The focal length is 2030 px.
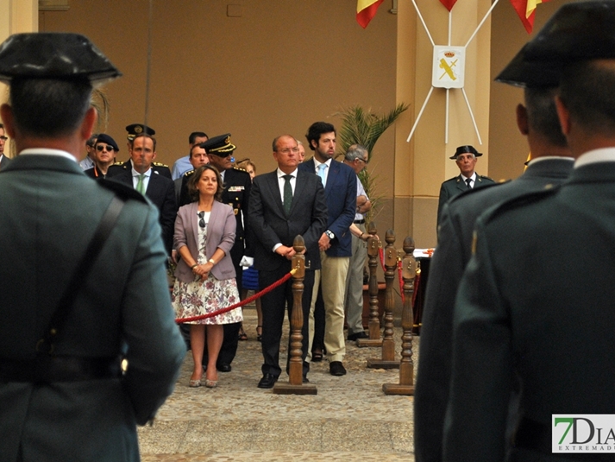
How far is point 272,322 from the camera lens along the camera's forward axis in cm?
1607

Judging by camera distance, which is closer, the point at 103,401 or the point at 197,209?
the point at 103,401

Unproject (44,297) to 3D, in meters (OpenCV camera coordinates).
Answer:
(-0.65, 0.17, 5.05)

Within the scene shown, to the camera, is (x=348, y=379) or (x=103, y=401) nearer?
(x=103, y=401)

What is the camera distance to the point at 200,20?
31757 mm

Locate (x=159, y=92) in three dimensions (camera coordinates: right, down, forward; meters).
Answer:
(-2.32, -2.16, 31.75)

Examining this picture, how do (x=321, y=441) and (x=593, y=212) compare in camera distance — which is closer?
(x=593, y=212)

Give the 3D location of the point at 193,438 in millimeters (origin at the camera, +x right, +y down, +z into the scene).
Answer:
(-713, 1296, 12715)

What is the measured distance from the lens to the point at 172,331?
17.0ft

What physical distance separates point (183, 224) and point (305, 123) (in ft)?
53.3

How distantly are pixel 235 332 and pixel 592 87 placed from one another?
42.0ft

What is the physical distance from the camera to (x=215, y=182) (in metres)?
16.1

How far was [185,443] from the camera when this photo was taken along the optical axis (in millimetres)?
12498

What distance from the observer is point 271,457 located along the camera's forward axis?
11841 mm

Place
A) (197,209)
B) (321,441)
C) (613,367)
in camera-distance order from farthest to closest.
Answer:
1. (197,209)
2. (321,441)
3. (613,367)

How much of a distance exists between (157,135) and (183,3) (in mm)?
2102

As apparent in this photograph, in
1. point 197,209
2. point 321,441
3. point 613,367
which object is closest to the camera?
point 613,367

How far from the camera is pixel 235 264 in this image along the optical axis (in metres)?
18.1

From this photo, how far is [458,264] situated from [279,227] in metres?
10.9

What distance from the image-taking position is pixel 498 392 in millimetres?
4096

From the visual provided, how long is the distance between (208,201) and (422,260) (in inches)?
200

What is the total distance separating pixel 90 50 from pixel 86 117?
0.57ft

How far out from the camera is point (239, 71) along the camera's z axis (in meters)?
31.9
